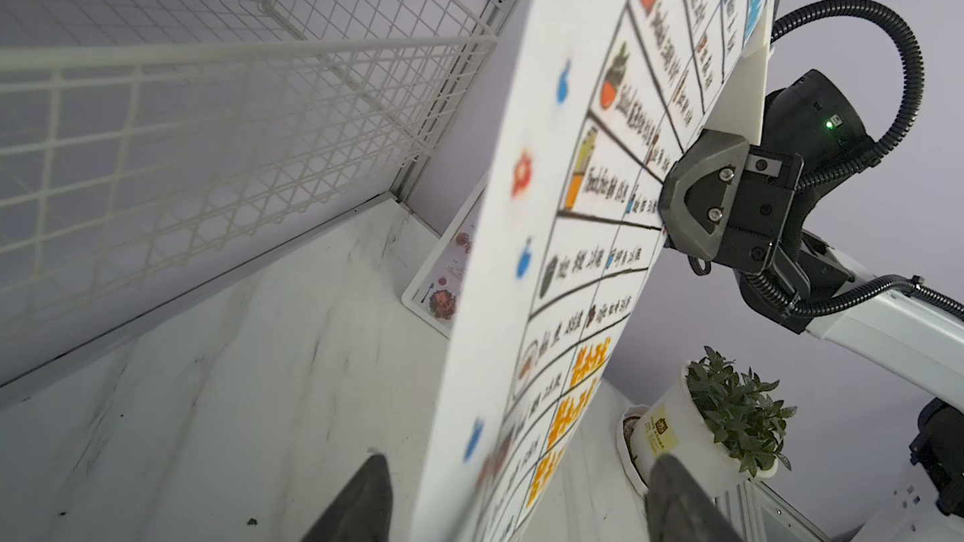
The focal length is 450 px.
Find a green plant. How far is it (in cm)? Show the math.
Pixel: (745, 419)
Edge pixels: (713, 439), (777, 380)
Span in pixels = √((777 - 713)² + (439 - 380)²) = 87 px
Physical span ≈ 11.8 cm
Depth = focal length × physical span / span in pixels = 450 × 11.8 / 87 = 61.0 cm
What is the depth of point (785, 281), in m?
0.319
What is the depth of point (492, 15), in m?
0.677
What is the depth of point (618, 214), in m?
0.128
